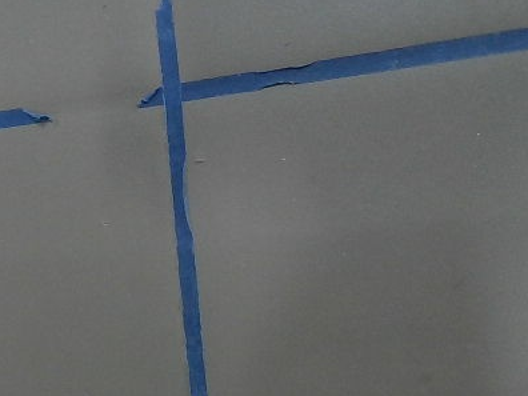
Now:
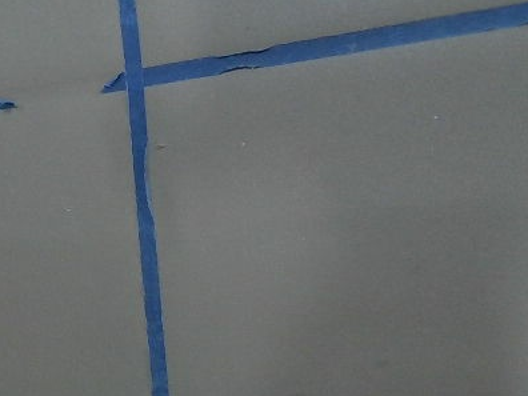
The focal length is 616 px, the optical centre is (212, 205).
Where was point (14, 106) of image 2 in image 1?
[48, 120]
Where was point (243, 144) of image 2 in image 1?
[283, 160]
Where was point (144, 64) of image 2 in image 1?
[182, 79]
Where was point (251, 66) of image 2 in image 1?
[291, 81]
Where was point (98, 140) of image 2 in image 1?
[135, 155]
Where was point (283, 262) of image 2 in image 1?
[324, 277]
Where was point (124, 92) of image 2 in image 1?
[162, 107]
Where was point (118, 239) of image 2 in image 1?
[155, 253]
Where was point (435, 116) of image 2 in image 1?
[477, 133]
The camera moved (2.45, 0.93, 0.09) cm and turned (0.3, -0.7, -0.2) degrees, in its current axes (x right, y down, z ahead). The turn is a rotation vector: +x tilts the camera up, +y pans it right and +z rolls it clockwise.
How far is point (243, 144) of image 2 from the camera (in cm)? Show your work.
In image 1: (283, 160)
Lens distortion: small
With the camera's turn undone = (283, 160) rotated by (-0.3, 0.7, 0.2) degrees = (291, 163)
Parallax in x = 291 - 243 = 48 px
Pixels from centre = 291 - 212 = 79 px
Depth = (focal length * move right - pixels from centre * move ahead) / parallax = (616 * 2.45 - 79 * 0.09) / 48 = (1509.2 - 7.11) / 48 = 1502.09 / 48 = 31.3 cm
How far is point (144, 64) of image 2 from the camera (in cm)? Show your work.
In image 1: (182, 79)
Lens distortion: small
With the camera's turn undone = (182, 79) rotated by (-0.3, 0.7, 0.2) degrees = (190, 82)
Parallax in x = 190 - 144 = 46 px
Pixels from centre = 190 - 212 = -22 px
Depth = (focal length * move right - pixels from centre * move ahead) / parallax = (616 * 2.45 - (-22) * 0.09) / 46 = (1509.2 - (-1.98)) / 46 = 1511.18 / 46 = 32.9 cm
